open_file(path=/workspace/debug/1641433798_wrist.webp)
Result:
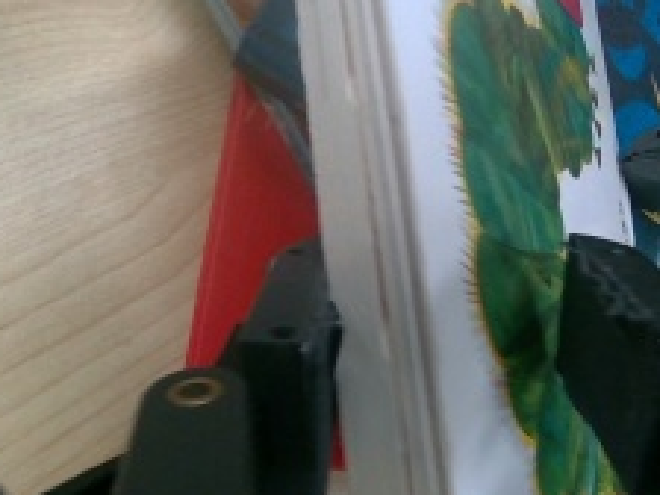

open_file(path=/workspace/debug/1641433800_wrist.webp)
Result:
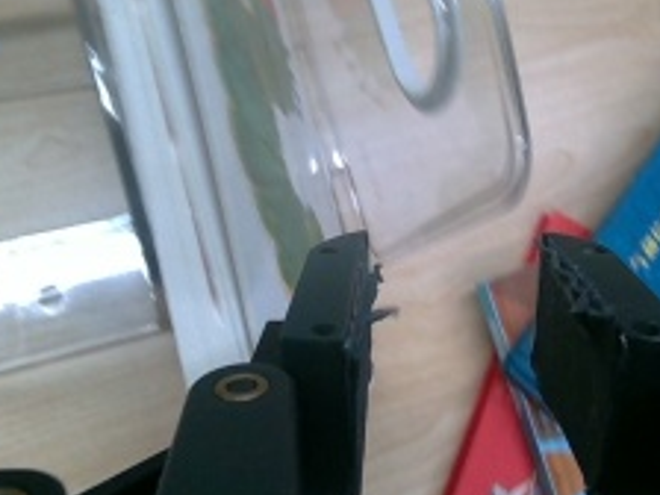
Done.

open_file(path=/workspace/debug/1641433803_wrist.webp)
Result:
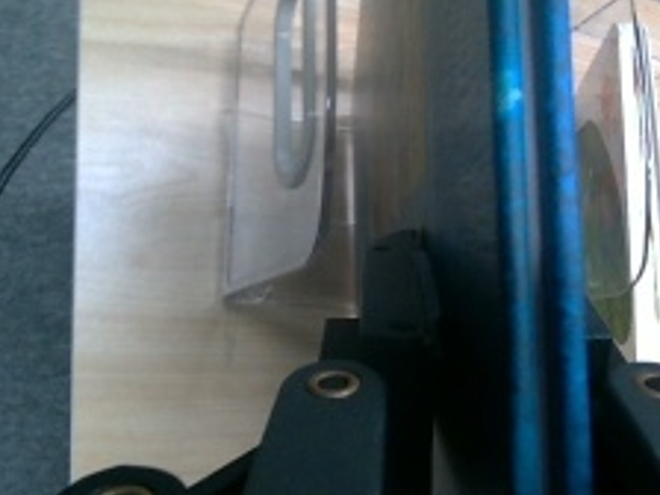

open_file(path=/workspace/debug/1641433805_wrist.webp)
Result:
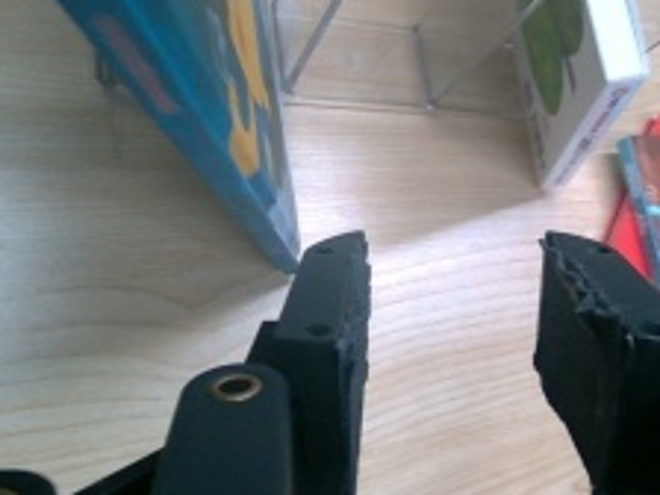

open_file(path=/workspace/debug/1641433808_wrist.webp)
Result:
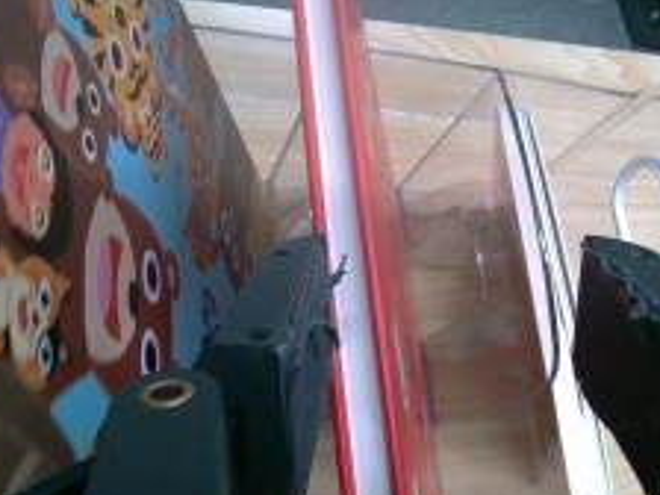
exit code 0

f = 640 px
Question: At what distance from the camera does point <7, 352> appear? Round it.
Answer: Point <7, 352> sits about 3 in away.

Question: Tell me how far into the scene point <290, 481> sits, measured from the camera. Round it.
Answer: About 3 in.

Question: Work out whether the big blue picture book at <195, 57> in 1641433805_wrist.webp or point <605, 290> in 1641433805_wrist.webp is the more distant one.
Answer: The big blue picture book at <195, 57> in 1641433805_wrist.webp is the farther one.

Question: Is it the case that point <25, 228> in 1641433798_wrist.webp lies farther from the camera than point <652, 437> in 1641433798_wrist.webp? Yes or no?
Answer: Yes.

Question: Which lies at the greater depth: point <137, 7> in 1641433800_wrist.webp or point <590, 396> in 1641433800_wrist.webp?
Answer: Point <137, 7> in 1641433800_wrist.webp lies farther out.

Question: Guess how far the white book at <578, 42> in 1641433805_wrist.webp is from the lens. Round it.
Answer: The depth is 10 in.

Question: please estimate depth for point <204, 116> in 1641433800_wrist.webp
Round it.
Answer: Roughly 6 in from the viewpoint.

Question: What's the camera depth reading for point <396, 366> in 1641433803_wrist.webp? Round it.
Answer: Roughly 3 in.

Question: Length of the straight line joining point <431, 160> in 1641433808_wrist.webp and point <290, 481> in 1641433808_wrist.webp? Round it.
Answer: About 12 in, straight-line.

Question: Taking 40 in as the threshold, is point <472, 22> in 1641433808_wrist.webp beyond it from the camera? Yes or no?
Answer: Yes.

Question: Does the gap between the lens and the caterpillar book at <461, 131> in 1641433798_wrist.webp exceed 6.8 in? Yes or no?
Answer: No.

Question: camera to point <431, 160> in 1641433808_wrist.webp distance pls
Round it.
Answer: 14 in or so.

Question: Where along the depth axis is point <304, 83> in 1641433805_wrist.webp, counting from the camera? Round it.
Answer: The camera is 12 in from point <304, 83> in 1641433805_wrist.webp.

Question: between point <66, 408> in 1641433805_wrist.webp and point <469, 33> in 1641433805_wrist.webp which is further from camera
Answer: Point <469, 33> in 1641433805_wrist.webp is further.

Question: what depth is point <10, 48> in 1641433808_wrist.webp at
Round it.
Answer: I'd say 4 in.

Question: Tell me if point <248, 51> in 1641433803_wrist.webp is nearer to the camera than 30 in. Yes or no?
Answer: Yes.

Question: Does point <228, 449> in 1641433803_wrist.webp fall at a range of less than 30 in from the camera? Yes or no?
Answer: Yes.

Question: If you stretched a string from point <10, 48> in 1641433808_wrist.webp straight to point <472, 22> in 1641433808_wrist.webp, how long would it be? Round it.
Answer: Roughly 56 in in a straight line.

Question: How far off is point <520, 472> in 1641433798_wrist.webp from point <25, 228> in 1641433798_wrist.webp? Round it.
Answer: Around 5 in, point to point.

